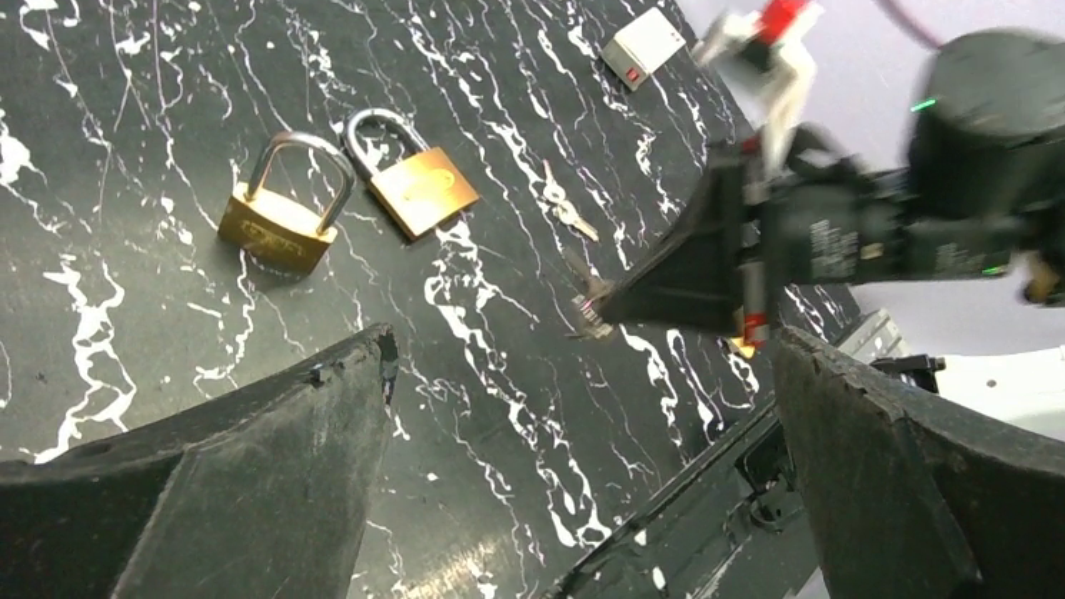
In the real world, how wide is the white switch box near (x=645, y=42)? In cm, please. 5.7
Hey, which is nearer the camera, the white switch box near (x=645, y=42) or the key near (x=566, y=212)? key
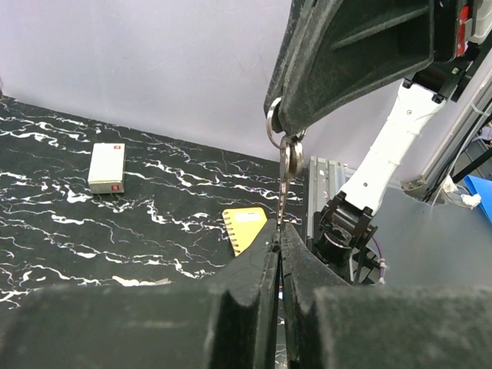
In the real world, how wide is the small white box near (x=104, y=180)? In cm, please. 5.7
